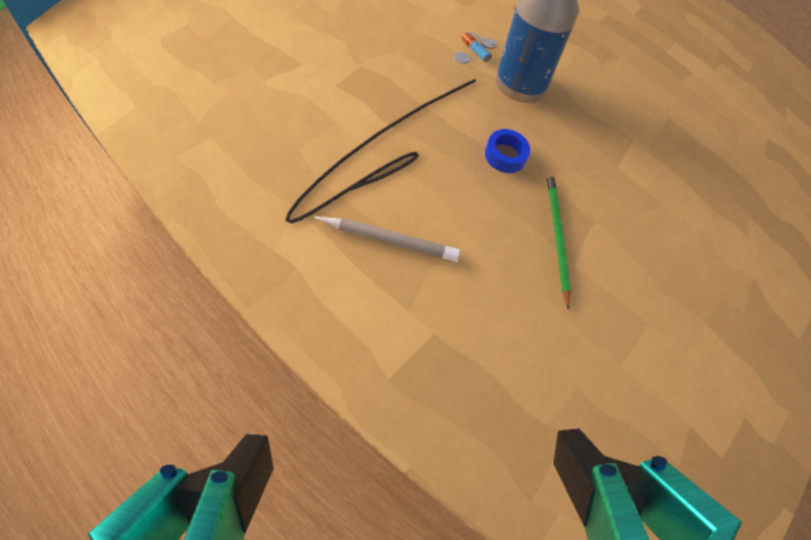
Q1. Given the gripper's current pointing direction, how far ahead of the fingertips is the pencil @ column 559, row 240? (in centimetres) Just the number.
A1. 32.4

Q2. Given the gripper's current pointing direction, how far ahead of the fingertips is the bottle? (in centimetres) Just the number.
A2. 34.6

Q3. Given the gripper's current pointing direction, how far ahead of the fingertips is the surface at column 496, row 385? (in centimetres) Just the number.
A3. 25.0

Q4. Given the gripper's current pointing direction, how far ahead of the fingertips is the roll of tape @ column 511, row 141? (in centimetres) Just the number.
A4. 39.1

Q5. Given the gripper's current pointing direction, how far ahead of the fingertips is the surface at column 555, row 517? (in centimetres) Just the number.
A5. 18.3

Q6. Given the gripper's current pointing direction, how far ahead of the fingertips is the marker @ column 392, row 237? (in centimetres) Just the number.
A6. 31.2

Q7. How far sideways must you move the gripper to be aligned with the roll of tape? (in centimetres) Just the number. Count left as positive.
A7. -11.4

